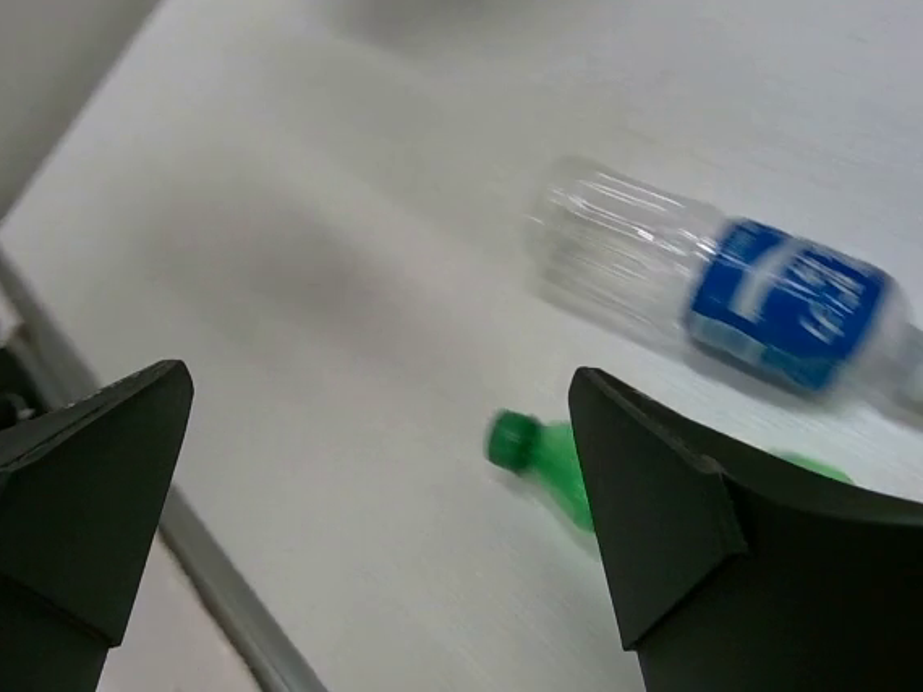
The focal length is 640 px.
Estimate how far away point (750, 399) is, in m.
0.321
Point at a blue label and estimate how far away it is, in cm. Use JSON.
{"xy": [781, 302], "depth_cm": 27.5}
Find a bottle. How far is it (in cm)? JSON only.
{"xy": [651, 263], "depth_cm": 36.7}
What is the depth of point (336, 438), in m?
0.425
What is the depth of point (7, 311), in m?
0.640
